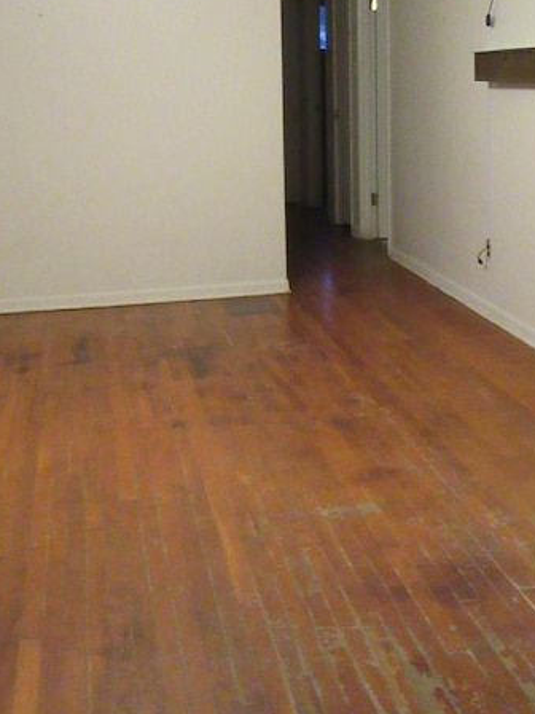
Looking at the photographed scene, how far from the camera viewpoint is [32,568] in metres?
2.78

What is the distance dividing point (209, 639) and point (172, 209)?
353 cm

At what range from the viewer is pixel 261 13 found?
17.5 feet

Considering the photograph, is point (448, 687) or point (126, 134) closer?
point (448, 687)

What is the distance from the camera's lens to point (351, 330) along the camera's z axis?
5027mm

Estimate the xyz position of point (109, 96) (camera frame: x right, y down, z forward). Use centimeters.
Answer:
(-91, -150, 531)

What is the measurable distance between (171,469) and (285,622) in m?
1.03

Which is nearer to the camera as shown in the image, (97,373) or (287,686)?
(287,686)

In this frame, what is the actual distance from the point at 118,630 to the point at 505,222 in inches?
125

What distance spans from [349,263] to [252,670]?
453 centimetres

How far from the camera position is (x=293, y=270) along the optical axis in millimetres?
6434

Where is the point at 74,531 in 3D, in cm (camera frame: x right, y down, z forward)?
(-60, 54, 299)

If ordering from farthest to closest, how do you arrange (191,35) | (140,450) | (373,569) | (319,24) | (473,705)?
(319,24) → (191,35) → (140,450) → (373,569) → (473,705)

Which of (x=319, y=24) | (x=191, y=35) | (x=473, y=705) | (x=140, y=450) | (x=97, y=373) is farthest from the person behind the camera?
(x=319, y=24)

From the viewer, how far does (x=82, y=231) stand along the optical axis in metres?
5.50

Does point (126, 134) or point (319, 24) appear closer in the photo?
point (126, 134)

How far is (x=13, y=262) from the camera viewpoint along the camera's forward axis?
5.50 meters

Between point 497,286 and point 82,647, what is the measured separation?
3288 mm

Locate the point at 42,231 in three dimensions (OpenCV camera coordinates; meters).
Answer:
(-1.32, -0.73, 5.47)

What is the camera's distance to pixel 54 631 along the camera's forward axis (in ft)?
8.14

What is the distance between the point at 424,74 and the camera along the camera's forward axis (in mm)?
5746

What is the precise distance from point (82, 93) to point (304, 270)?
1.97m

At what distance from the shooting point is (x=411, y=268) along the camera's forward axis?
6.33 metres
